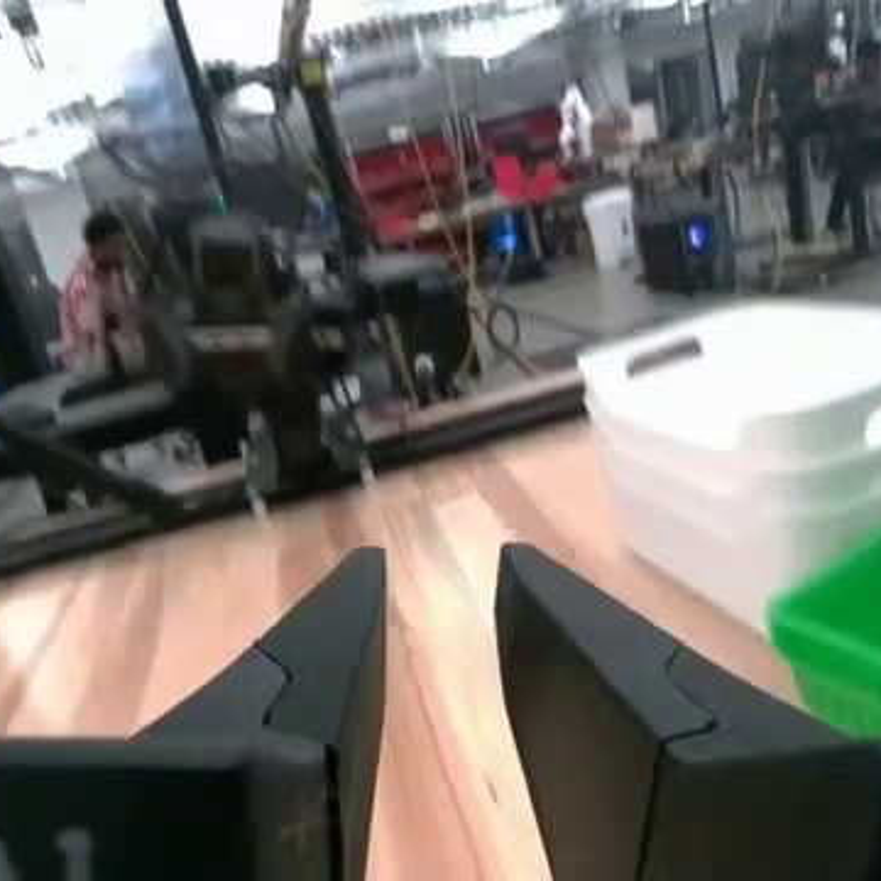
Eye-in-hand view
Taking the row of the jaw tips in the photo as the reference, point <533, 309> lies above it.
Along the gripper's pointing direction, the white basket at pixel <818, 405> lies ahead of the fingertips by 0.238 m.
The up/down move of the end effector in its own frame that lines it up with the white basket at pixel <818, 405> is 0.050 m down.
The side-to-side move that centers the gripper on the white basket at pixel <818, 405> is 0.192 m to the right.
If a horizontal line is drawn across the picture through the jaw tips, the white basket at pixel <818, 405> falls above it.
